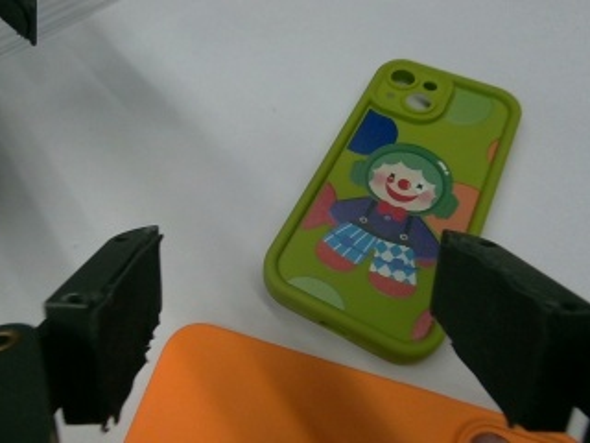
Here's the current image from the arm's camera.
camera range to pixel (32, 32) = 0.152 m
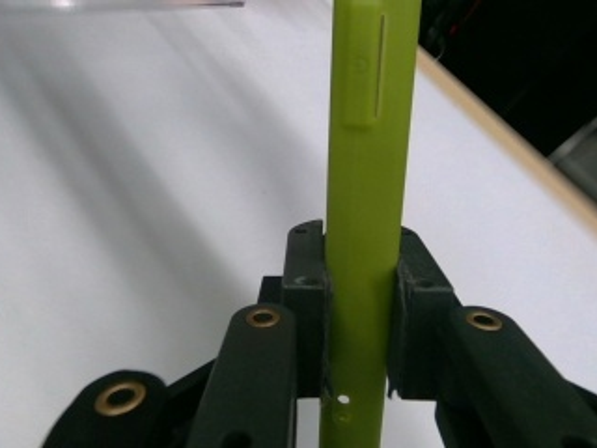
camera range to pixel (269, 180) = 0.227 m
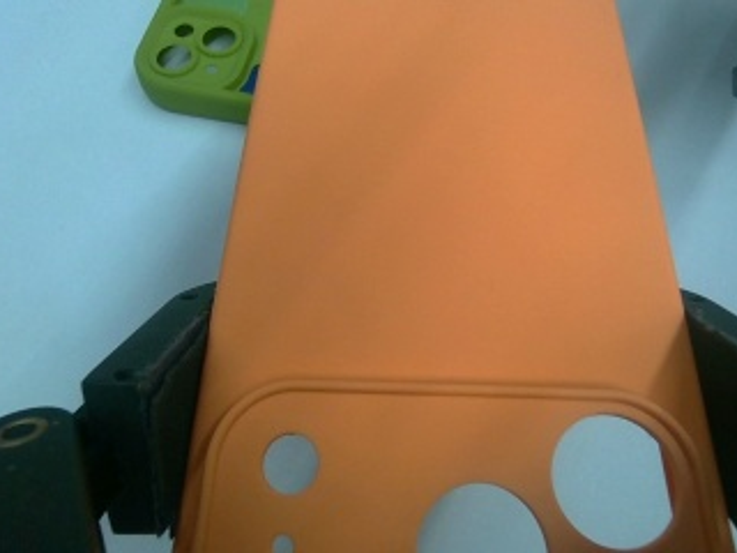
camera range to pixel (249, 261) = 0.077 m
